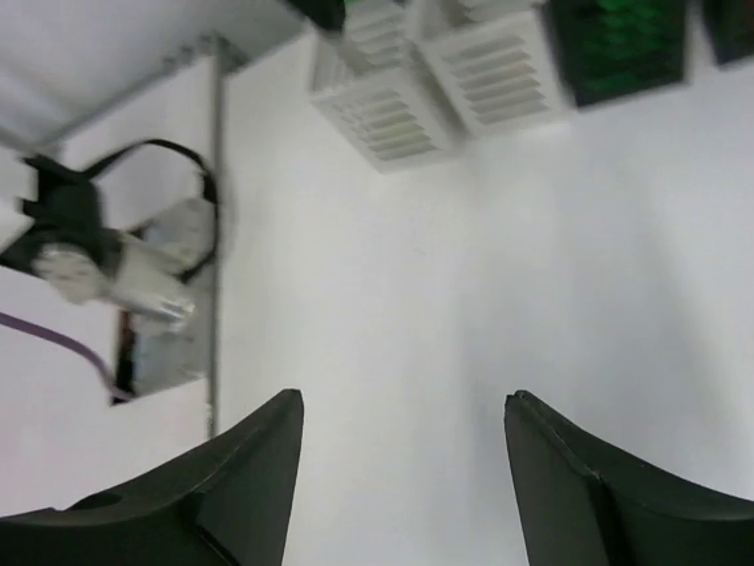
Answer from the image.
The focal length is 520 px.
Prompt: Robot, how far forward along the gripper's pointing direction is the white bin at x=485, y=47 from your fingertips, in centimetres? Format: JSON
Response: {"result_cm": 26.1}

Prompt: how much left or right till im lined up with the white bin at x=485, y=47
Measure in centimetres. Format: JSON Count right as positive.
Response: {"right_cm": 5.0}

